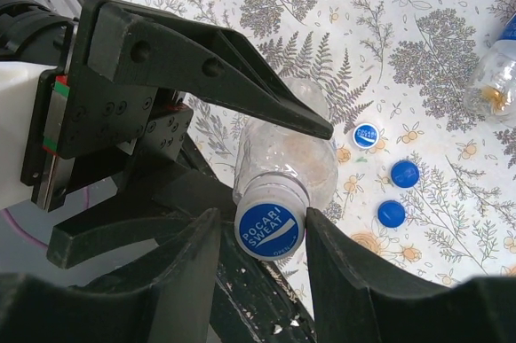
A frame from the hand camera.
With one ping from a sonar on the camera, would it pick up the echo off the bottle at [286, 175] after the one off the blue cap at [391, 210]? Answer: no
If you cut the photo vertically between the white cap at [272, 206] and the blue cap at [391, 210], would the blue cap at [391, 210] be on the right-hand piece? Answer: yes
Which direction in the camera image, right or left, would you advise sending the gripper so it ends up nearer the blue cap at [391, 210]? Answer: right
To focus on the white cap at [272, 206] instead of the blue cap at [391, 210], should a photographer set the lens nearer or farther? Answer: nearer
